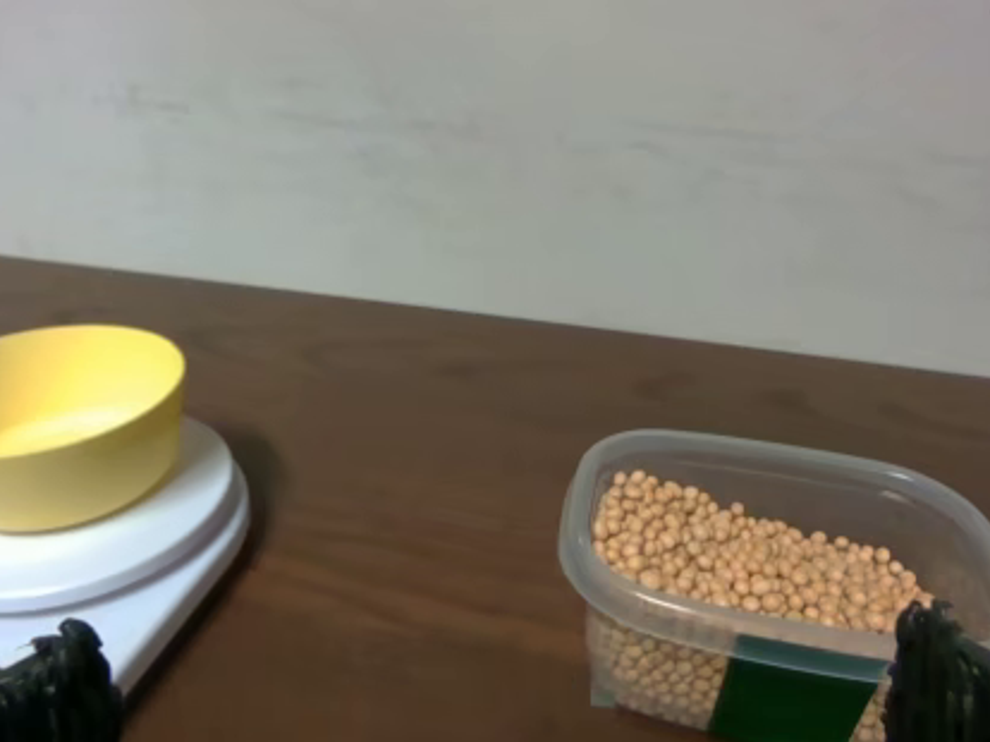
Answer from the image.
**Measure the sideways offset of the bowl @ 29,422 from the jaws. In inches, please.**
Left by 8.8 in

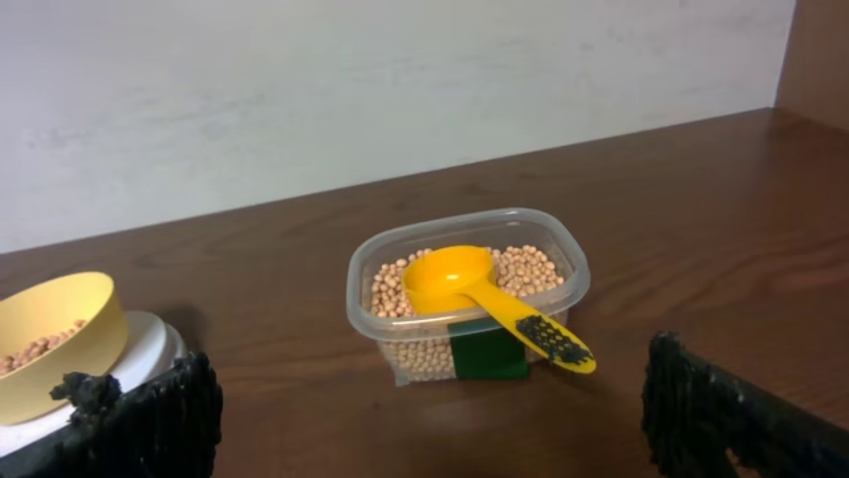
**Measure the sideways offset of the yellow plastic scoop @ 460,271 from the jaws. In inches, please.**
Right by 1.1 in

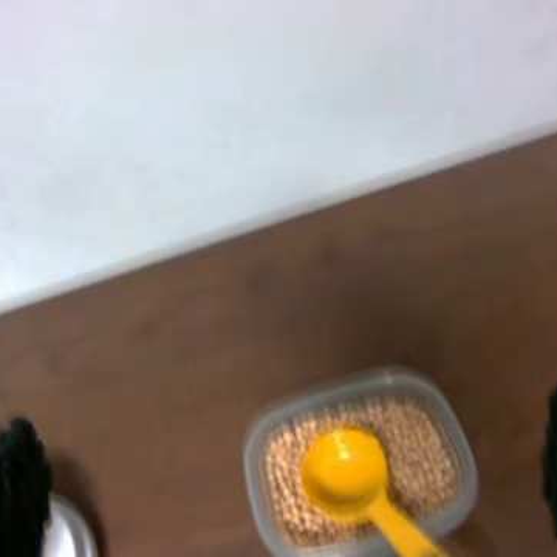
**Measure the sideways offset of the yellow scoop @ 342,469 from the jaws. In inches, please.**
Right by 1.9 in

